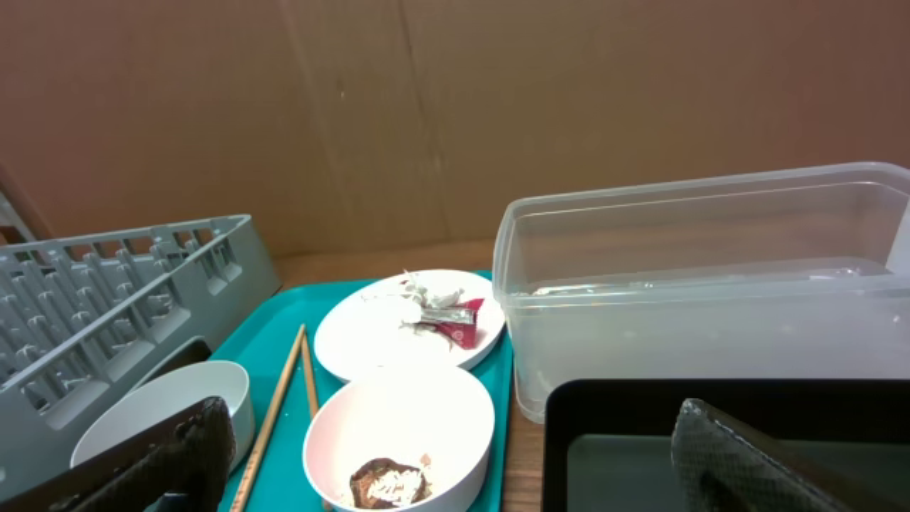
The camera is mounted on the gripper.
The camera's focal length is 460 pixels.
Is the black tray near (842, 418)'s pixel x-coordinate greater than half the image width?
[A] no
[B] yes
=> B
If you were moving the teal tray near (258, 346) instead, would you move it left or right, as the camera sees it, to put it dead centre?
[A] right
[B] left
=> A
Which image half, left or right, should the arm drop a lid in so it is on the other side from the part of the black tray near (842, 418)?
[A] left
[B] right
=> A
